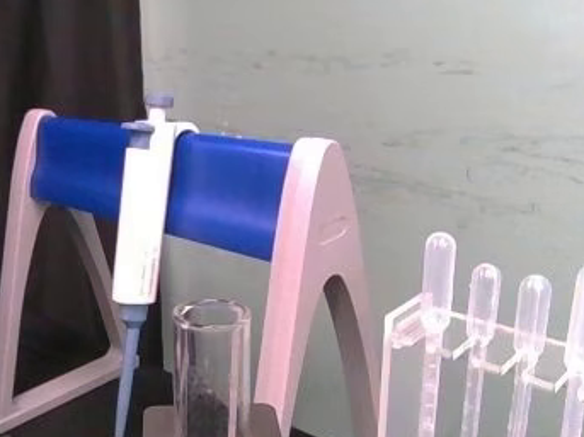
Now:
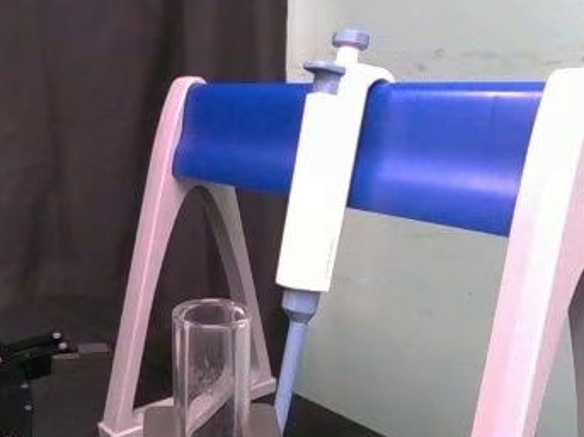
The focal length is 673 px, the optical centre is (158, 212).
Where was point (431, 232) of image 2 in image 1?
hidden
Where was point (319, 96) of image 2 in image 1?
[134, 151]
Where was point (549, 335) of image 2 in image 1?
[298, 338]
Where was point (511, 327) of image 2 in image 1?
[274, 331]
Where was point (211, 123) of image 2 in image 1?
[60, 156]
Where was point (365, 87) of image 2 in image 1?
[172, 139]
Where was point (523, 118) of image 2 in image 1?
[279, 173]
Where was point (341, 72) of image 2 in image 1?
[151, 130]
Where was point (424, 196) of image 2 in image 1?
[218, 228]
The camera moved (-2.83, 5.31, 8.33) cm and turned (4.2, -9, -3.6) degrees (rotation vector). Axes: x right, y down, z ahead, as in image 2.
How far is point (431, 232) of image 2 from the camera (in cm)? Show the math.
In image 1: hidden, so can't triangulate
Depth by eye ≈ 79.3 cm
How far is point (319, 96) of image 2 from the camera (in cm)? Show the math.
In image 1: (134, 151)
Lens distortion: small
Without the rotation = (134, 151) rotated by (-4.2, 9, 3.6) degrees = (242, 202)
Parallax in y = 202 - 96 = 106 px
Pixels from centre = 202 - 212 = -10 px
Depth = (focal length × move down - pixels from centre × move ahead) / parallax = (673 × 5.31 - (-10) × 8.33) / 106 = (3573.63 - (-83.3)) / 106 = 3656.93 / 106 = 34.5 cm
